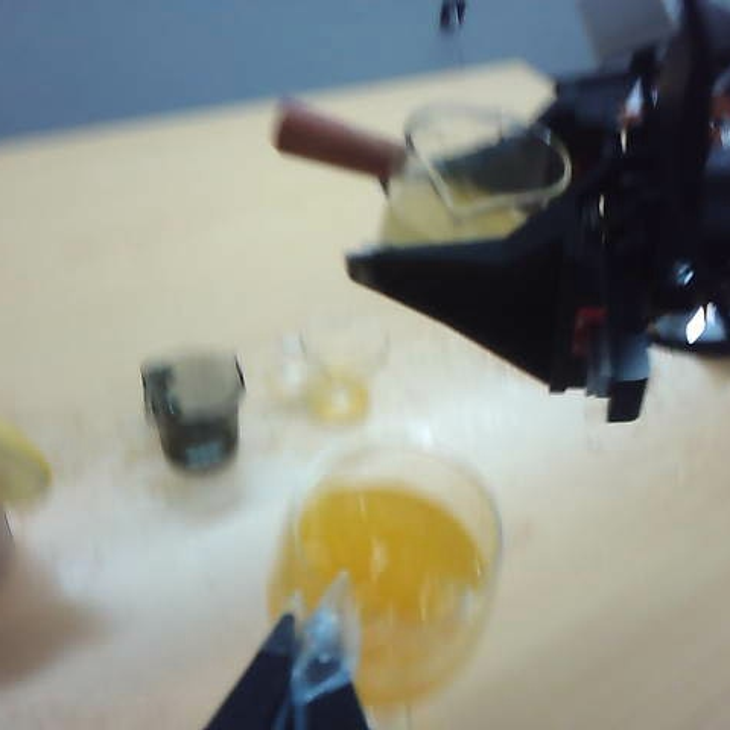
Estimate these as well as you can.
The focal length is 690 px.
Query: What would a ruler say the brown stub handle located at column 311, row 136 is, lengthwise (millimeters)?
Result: 48
